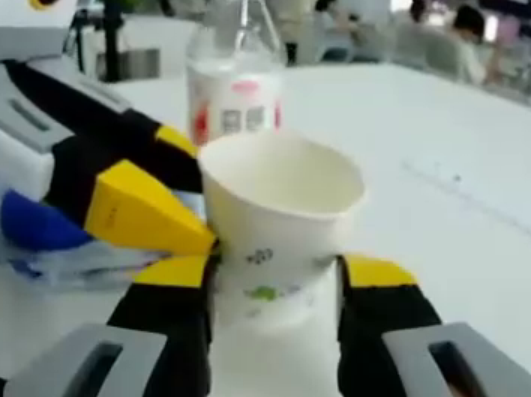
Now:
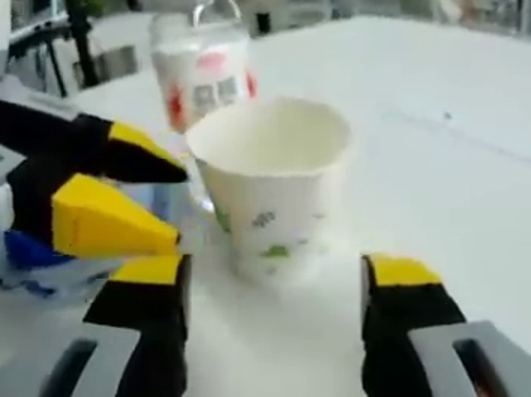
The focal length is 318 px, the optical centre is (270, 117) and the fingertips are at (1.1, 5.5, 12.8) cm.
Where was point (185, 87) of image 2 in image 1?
[215, 108]
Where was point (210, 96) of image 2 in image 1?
[237, 122]
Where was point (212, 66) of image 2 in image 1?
[245, 93]
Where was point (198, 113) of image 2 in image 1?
[221, 135]
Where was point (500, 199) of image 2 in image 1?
[494, 266]
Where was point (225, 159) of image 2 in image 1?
[237, 185]
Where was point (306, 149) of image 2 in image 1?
[318, 194]
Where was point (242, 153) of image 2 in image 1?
[254, 183]
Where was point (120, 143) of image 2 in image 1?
[166, 145]
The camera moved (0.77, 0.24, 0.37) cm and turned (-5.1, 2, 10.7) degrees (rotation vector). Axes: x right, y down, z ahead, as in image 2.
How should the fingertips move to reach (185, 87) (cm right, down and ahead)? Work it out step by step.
In image 1: (215, 108)
Lens distortion: too large to triangulate
Depth ≈ 16.5 cm
Right of the camera ≈ -4.6 cm
Down from the camera ≈ -1.6 cm
From the fingertips = (right, down, depth) - fingertips = (-4.6, -1.6, 16.5) - (1.1, 5.5, 12.8) = (-5.7, -7.1, 3.7) cm
Between the fingers? no
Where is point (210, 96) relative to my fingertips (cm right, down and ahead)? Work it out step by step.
In image 1: (237, 122)
Lens distortion: small
Without the rotation = (237, 122) rotated by (5.1, -2, -10.7) degrees = (225, 101)
Disparity in x = 225 - 210 = 15 px
Pixels from centre = 225 - 270 = -45 px
Depth = (focal length · move right - pixels from centre · move ahead) / disparity = (318 · 0.77 - (-45) · 0.37) / 15 = (244.86 - (-16.65)) / 15 = 261.51 / 15 = 17.4 cm
Right of the camera = (x - centre x) · depth / focal length = (210 - 270) · 17.4 / 318 = -3.3 cm
Down from the camera = (y - centre y) · depth / focal length = (96 - 117) · 17.4 / 318 = -1.1 cm
From the fingertips = (right, down, depth) - fingertips = (-3.3, -1.1, 17.4) - (1.1, 5.5, 12.8) = (-4.4, -6.6, 4.6) cm
Between the fingers? no
